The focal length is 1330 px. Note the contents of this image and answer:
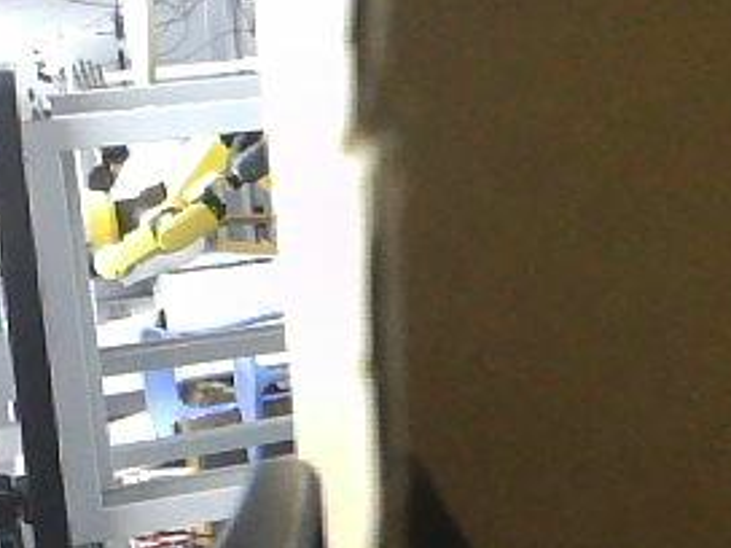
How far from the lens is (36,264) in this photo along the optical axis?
1902 millimetres

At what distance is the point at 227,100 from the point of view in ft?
7.344

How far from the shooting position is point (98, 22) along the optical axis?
18.153 feet

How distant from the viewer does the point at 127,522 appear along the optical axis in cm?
215.8

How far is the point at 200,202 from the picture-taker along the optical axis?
136.93 inches

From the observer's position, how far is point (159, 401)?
3715mm

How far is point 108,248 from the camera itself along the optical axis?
3.468m

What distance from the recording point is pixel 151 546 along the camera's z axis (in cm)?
242.7
